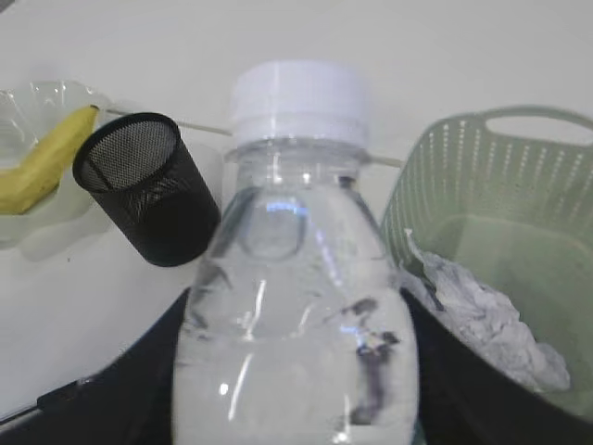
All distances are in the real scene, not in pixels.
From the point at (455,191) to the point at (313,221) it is 0.30 m.
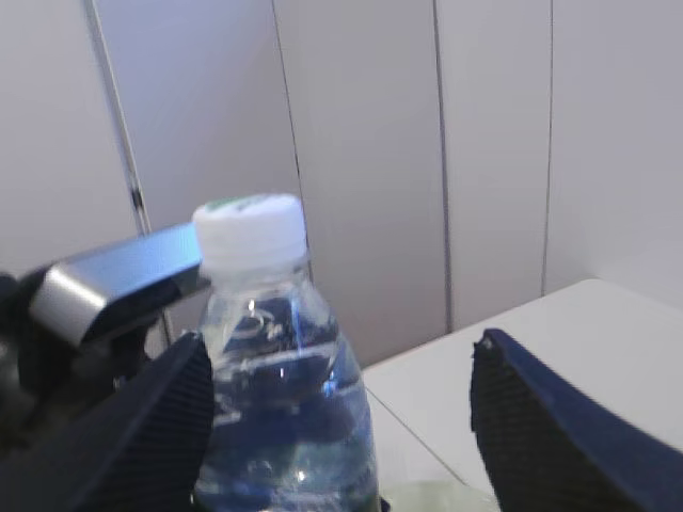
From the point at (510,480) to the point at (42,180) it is 1.11 m.
